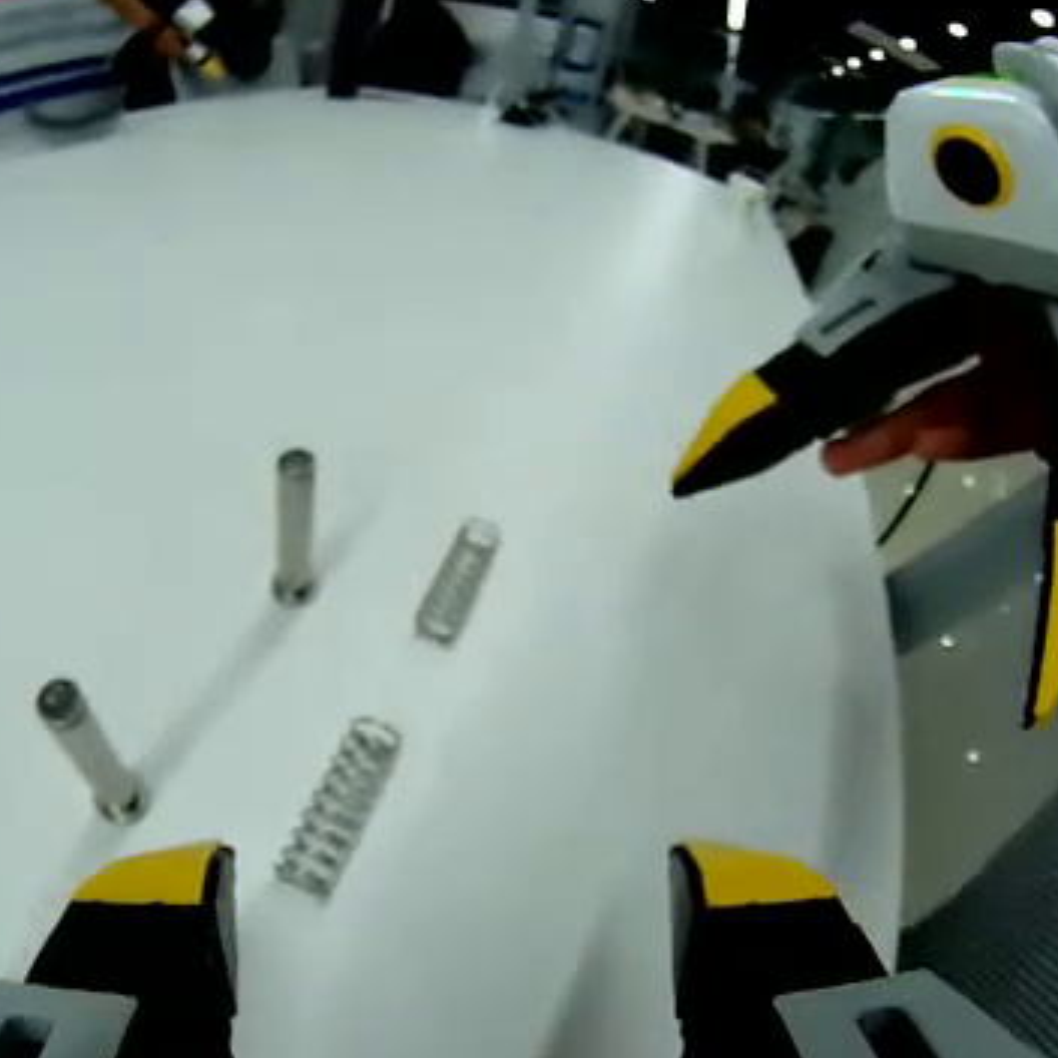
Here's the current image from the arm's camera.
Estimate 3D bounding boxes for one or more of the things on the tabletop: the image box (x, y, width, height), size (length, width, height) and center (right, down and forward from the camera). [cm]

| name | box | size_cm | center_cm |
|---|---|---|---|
| metal cylindrical pin | [36, 679, 111, 145] | [1.3, 1.0, 5.7] | [-10.0, 5.6, 11.8] |
| metal cylindrical pin | [274, 448, 45, 159] | [1.3, 0.9, 5.6] | [-7.1, 0.2, 18.8] |

